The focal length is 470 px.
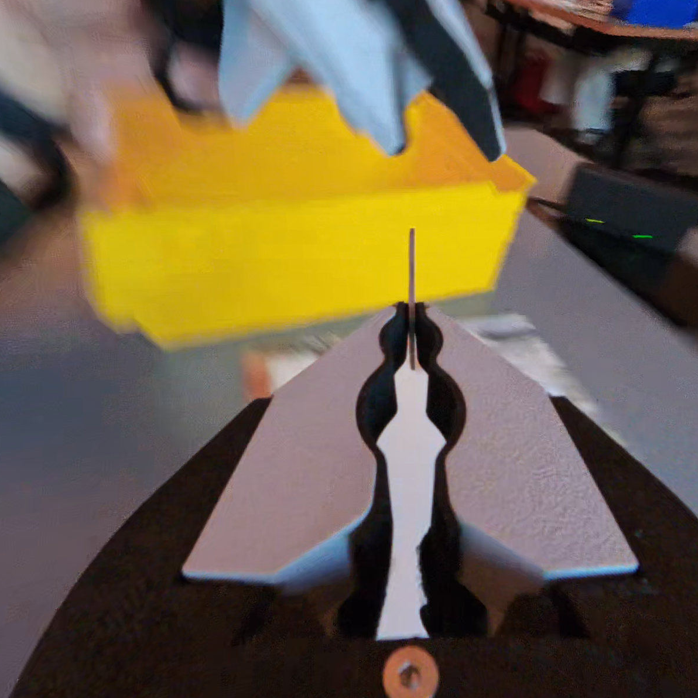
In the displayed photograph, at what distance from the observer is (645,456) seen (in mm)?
262

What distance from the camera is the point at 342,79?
11.9 centimetres

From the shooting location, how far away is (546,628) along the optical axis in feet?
0.178

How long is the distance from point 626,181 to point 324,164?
0.990ft

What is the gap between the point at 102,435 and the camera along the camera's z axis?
29.5 cm

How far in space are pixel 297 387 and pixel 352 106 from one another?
0.241ft

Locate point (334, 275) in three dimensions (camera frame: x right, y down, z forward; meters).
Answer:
(-0.006, -0.052, 0.340)

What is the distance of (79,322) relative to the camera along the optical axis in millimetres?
369

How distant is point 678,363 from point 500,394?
31.5 centimetres

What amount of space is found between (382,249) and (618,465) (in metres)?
0.274

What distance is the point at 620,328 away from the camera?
0.353 metres

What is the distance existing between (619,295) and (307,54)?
0.366 m

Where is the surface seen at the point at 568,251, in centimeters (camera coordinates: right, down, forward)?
(22.3, -9.7, 44.2)

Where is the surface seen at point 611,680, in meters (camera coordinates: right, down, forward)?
(0.028, 0.035, 0.046)

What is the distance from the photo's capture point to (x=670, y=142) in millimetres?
2826

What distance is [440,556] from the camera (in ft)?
0.745

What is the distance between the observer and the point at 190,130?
0.441 meters
